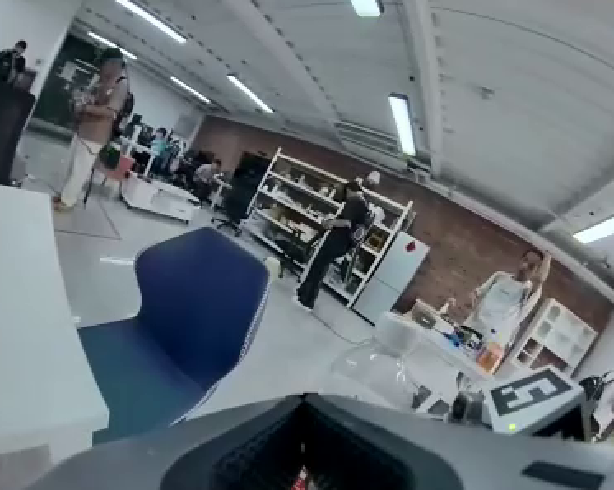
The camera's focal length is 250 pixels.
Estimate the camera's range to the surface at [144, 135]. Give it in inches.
158.4 in.
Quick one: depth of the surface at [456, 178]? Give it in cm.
385.8 cm.
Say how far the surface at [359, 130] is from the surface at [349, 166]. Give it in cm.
69.8 cm.
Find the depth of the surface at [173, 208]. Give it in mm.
3352 mm.
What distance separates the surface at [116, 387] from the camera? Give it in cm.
42.9 cm.
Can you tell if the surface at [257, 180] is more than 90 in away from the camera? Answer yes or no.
Yes.
